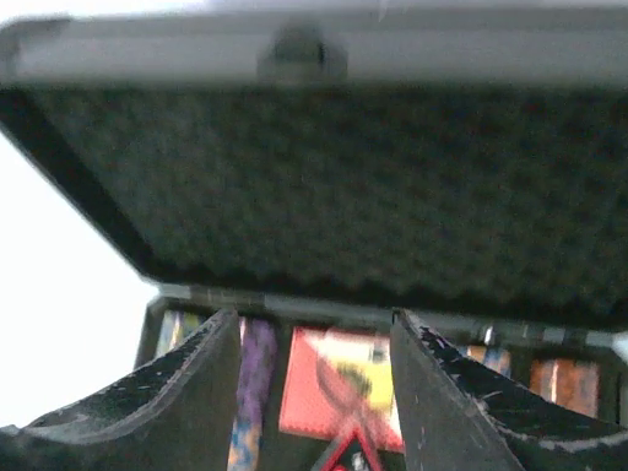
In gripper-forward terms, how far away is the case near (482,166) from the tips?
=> about 4in
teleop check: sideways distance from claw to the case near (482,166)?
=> 3in right
